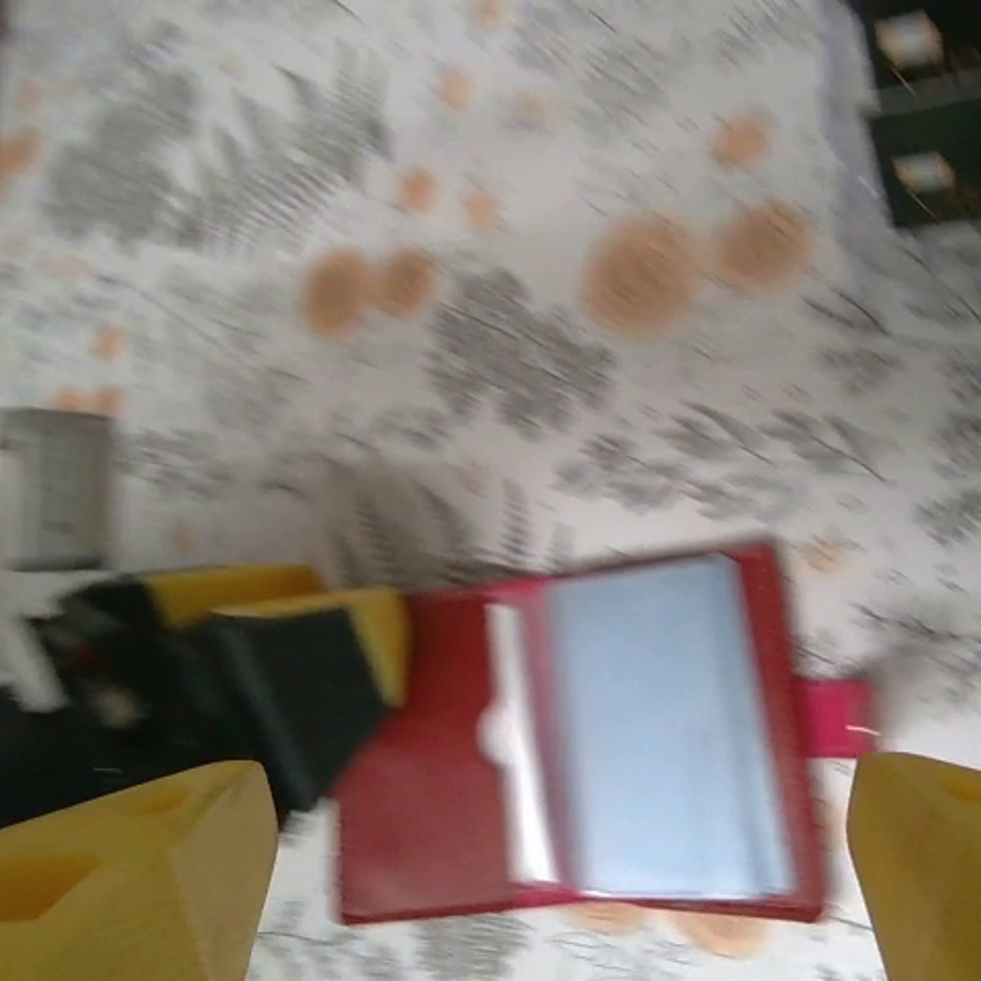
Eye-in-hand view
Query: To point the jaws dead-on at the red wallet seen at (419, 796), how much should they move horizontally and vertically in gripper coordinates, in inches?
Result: left by 1.8 in / down by 5.6 in
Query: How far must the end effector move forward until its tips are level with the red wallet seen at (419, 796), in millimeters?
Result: about 138 mm
